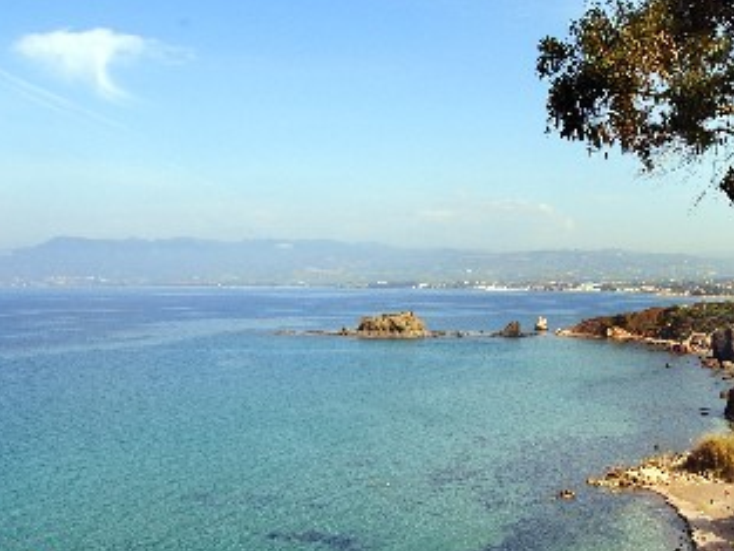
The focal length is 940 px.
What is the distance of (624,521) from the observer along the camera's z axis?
155ft

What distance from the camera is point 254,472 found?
61279 millimetres

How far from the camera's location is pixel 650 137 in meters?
16.3

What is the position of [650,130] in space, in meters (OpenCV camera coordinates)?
(4.90, -2.46, 16.21)

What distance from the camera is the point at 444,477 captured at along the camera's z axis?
59.5 meters

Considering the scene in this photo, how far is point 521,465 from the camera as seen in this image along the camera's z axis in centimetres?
6245

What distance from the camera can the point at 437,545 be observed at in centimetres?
4430

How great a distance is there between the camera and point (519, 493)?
179ft

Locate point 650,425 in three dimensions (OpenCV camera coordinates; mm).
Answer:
(23927, 12639, 76551)

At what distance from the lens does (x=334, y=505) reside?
52.8m

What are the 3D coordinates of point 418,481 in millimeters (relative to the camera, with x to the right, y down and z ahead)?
(3325, 13117, 58402)

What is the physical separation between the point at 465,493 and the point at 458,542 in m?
10.3

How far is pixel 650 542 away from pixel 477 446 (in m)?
26.7

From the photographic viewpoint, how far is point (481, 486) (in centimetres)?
5647

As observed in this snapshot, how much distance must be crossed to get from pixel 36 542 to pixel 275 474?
1835 centimetres
